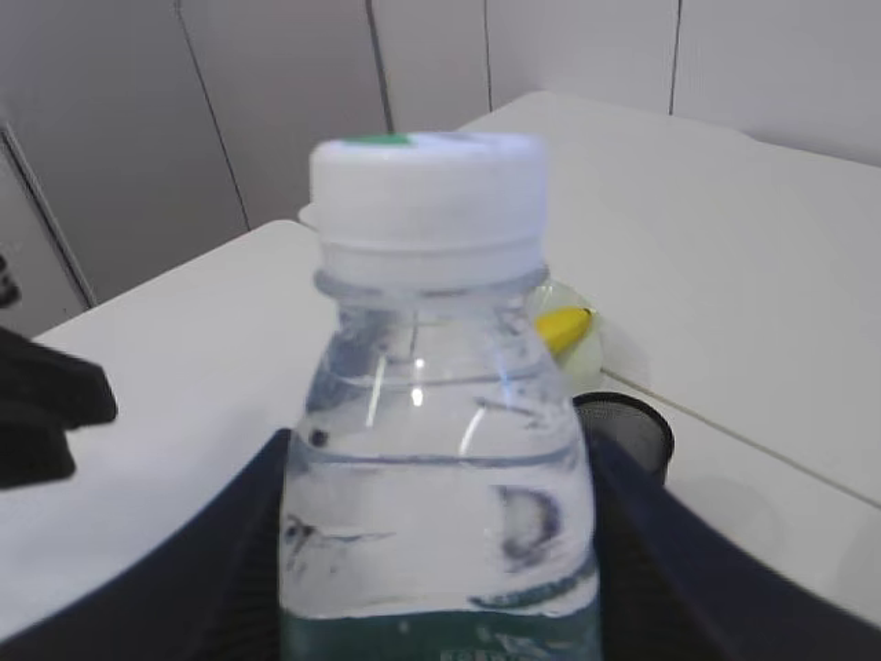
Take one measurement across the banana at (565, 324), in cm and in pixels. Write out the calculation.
True size ≈ 3.7 cm
Edges: (556, 310), (577, 341)
Apparent size = sqrt((577 - 556)^2 + (341 - 310)^2) = 37 px
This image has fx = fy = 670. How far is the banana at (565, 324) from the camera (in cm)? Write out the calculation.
Depth = focal length * true size / apparent size = 670 * 3.7 / 37 = 67.0 cm
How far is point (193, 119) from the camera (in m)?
1.49
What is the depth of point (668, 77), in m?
1.14
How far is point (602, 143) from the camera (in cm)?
109.5
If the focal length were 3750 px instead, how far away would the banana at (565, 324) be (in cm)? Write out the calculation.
Depth = focal length * true size / apparent size = 3750 * 3.7 / 37 = 375.0 cm
